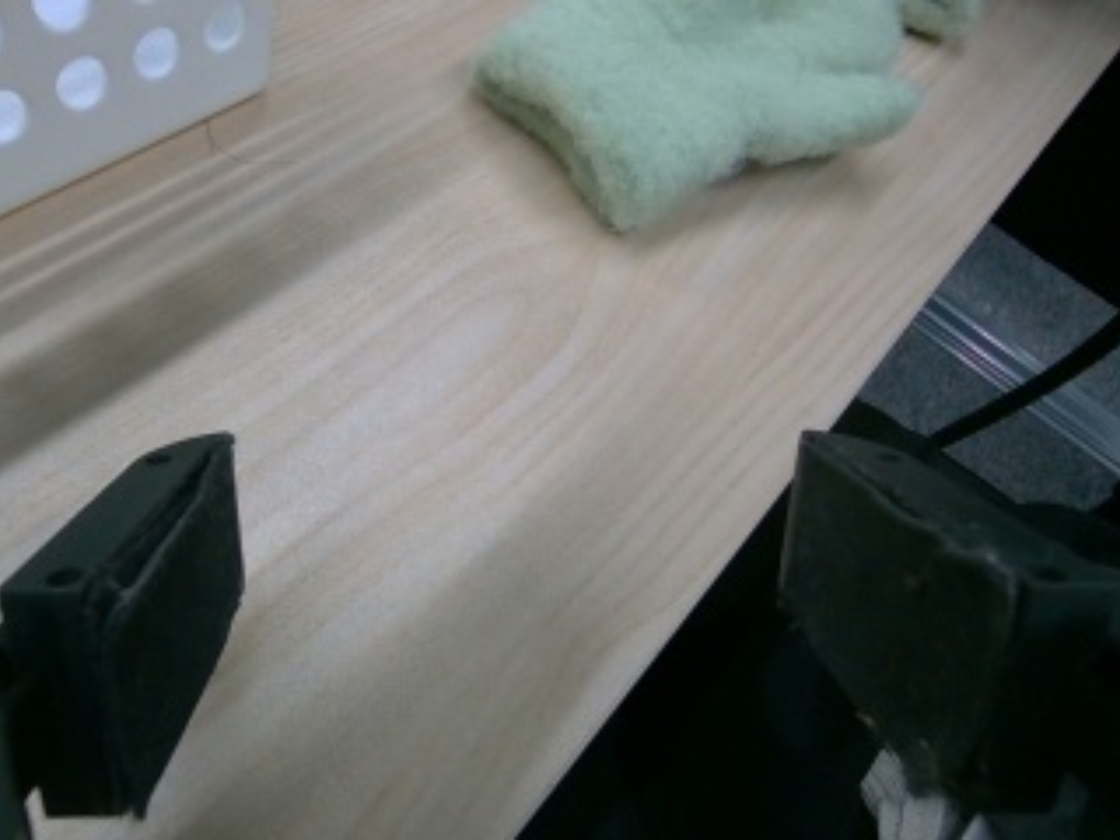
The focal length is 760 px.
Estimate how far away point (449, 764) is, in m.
0.110
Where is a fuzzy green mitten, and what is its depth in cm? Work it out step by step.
Position in the image: (663, 89)
Edges: (502, 115), (911, 115)
Span in the image = 911 - 502 = 409 px
Actual span ≈ 9.9 cm
Depth = focal length · actual span / span in the image = 760 · 9.9 / 409 = 18.4 cm
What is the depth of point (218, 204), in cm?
15.1
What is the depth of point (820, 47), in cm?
18.3
